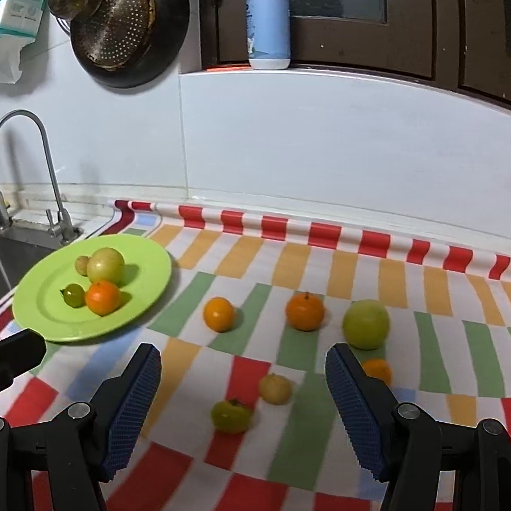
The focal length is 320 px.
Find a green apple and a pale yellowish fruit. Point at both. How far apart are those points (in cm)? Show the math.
Green apple: at (366, 324), depth ≈ 27.4 cm
Pale yellowish fruit: at (275, 388), depth ≈ 23.3 cm
Difference across the image ≈ 9.9 cm
Depth difference = 27.4 − 23.3 = 4.1 cm
Total distance = √(difference across the image² + depth difference²) = √(9.9² + 4.1²) = 10.7 cm
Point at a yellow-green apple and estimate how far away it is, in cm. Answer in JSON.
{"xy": [105, 265], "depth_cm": 34.8}
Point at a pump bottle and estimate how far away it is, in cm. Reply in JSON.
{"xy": [267, 15], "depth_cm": 32.0}
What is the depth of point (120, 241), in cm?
44.6
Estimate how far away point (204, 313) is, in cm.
31.3
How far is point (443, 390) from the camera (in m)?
0.234
